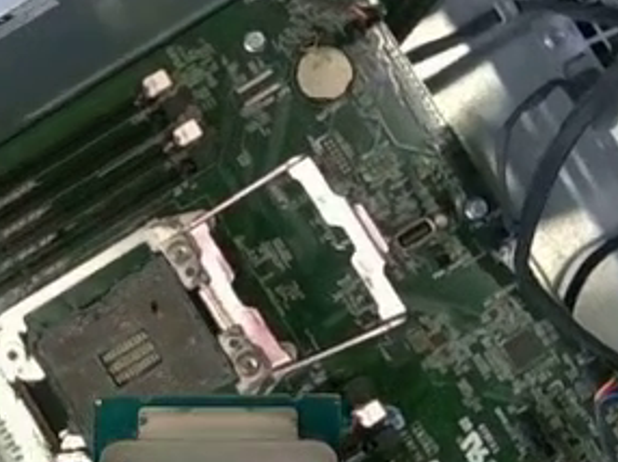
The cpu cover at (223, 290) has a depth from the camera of 30.4cm.
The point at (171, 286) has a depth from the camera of 30.4cm.
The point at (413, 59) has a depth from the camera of 33.5cm.
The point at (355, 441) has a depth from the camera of 30.8cm.
